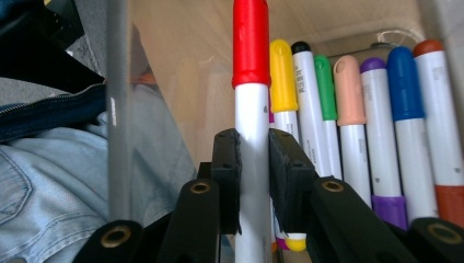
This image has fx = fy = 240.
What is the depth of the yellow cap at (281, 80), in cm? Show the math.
True size ≈ 4.8 cm
Opposite edges: (278, 39), (284, 111)
Apparent size = √((284 − 278)² + (111 − 39)²) = 72 px
Depth = focal length × true size / apparent size = 240 × 4.8 / 72 = 16.0 cm
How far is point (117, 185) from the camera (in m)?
0.244
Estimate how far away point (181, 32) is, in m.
0.225
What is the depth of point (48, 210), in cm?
20.0
